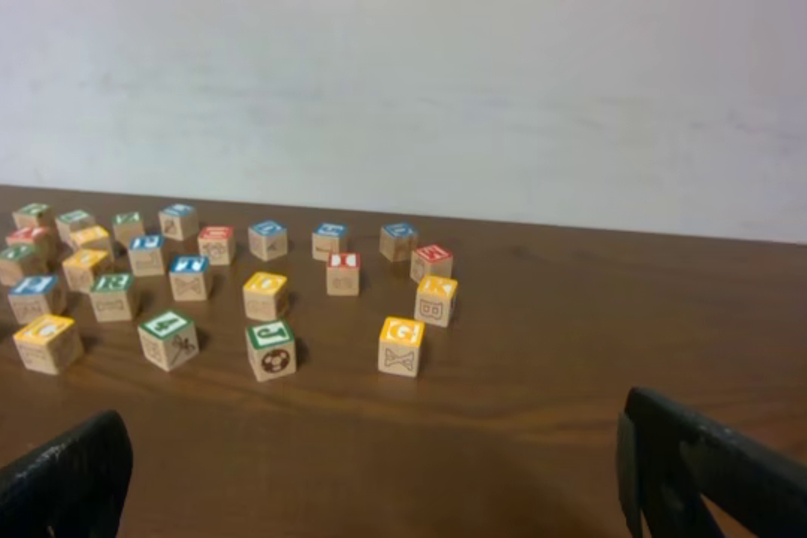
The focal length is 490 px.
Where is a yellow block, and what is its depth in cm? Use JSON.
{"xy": [401, 334], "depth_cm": 35.8}
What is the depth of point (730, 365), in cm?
38.0
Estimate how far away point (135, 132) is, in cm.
62.5
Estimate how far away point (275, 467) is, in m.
0.292
